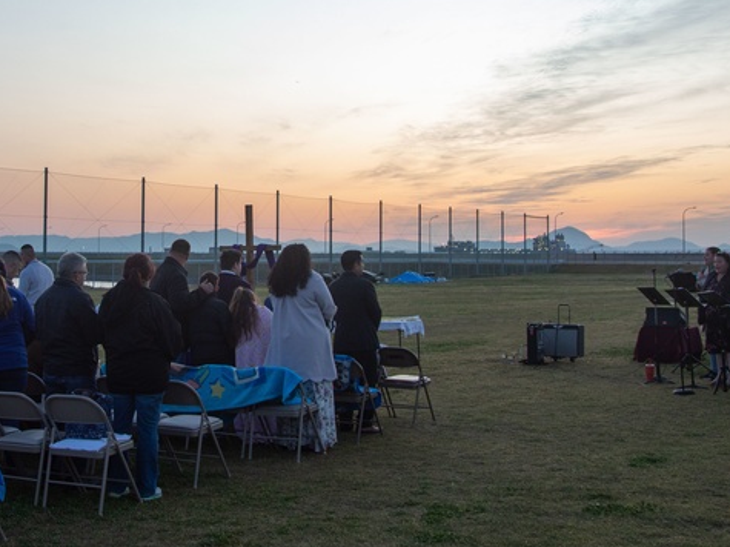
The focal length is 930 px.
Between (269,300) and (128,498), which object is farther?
(269,300)

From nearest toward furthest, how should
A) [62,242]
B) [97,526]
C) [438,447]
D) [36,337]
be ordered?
[97,526]
[36,337]
[438,447]
[62,242]

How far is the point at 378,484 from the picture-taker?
21.8ft

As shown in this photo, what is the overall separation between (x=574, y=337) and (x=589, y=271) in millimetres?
47379

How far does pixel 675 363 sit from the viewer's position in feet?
42.7

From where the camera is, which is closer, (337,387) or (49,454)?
(49,454)

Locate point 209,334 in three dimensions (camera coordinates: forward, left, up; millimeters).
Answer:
(7745, 1306, -515)

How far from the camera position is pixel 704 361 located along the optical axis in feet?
45.2

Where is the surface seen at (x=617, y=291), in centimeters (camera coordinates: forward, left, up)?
(3556, -893, -59)

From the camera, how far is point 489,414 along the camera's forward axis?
31.8 ft

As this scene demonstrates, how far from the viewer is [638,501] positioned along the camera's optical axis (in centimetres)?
628

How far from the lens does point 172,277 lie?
7.93m

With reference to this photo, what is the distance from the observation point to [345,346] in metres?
8.59

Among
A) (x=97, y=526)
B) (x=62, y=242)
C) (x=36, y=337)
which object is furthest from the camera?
(x=62, y=242)

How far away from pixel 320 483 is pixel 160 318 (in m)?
1.69

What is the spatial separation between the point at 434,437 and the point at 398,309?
15797mm

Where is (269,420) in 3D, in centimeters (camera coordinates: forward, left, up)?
(795, 82, -125)

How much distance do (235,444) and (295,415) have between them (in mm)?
844

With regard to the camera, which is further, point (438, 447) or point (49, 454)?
point (438, 447)

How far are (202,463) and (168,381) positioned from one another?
4.68 feet

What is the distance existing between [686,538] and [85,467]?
4070 mm

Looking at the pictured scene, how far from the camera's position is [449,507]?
603cm

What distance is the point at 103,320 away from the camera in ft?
19.9
